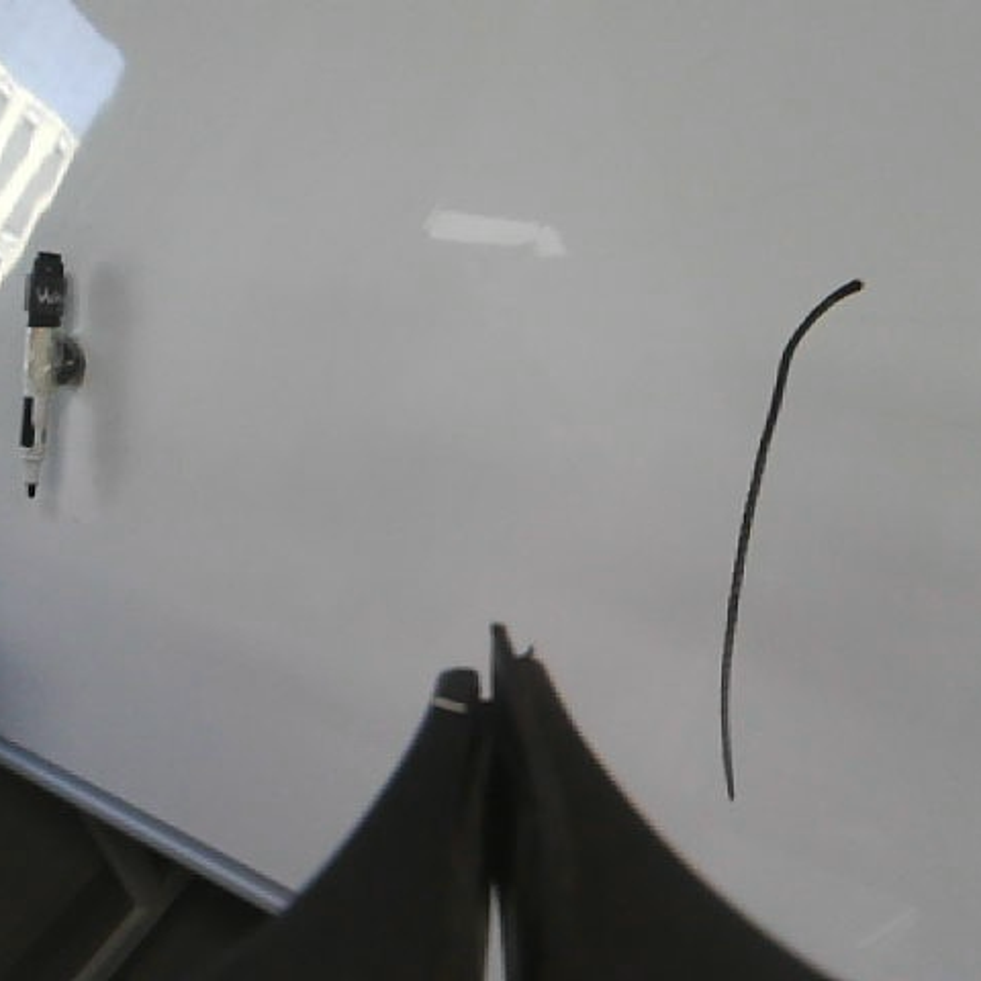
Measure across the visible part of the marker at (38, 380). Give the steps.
True size ≈ 14.0 cm
Endpoints: (28, 495), (49, 255)
Size in the image = sqrt((49 - 28)^2 + (495 - 255)^2) = 241 px
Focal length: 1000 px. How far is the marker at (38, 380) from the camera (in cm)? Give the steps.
Distance from the camera = focal length * true size / size in the image = 1000 * 14.0 / 241 = 58.1 cm
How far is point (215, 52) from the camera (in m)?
0.513
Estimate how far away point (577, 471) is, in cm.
43.2
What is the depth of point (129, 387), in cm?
56.9
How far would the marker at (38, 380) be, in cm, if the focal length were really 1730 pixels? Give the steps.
Distance from the camera = focal length * true size / size in the image = 1730 * 14.0 / 241 = 100.5 cm
